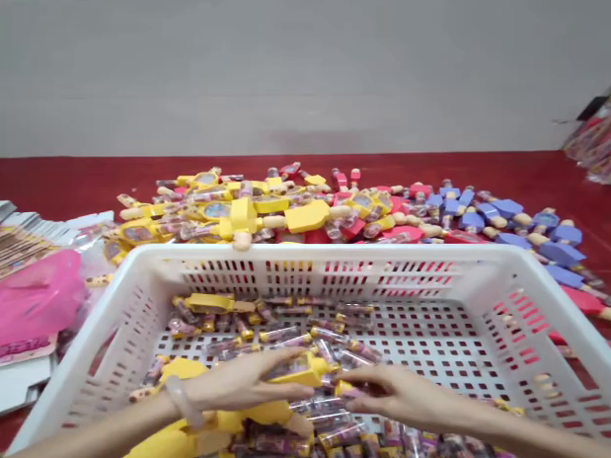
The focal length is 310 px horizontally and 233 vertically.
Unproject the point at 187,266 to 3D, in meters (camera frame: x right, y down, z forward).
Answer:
(-0.203, 0.085, 0.506)

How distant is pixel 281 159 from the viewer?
113.4 centimetres

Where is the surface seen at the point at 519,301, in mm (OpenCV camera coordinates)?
(313, 145, 480)

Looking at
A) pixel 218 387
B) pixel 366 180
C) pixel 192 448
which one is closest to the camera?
pixel 218 387

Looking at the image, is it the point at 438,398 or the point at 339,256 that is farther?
the point at 339,256

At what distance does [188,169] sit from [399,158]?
722 millimetres

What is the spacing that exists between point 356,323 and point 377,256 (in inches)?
6.79

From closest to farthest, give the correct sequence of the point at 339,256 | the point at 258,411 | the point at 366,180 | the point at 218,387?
the point at 218,387 → the point at 258,411 → the point at 339,256 → the point at 366,180

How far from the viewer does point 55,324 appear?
0.489m

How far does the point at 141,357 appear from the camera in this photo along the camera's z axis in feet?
1.422

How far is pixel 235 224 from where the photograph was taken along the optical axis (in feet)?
1.542

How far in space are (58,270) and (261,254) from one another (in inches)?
15.42

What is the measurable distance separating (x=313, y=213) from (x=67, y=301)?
50.5cm

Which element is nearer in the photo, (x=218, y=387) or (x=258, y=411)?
(x=218, y=387)

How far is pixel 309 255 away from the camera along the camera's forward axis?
0.486m

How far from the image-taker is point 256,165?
1100mm

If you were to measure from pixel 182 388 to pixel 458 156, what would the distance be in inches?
47.69

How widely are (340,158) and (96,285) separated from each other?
93.3 centimetres

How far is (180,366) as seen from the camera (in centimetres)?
42.0

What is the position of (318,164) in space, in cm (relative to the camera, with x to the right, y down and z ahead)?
(3.3, -27.4, 110.8)

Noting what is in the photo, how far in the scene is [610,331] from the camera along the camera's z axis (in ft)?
1.890

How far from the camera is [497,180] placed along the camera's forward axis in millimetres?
1072

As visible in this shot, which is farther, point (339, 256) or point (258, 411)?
point (339, 256)
